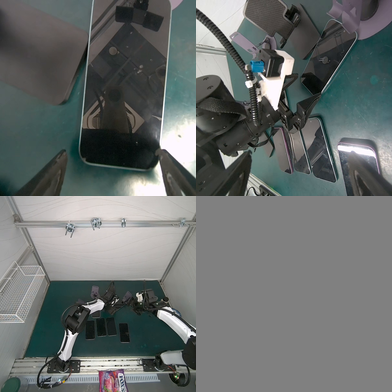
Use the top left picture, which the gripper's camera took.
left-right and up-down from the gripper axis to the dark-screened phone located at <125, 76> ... Right by 1 cm; up by 6 cm.
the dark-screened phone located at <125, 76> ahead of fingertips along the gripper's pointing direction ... 4 cm.
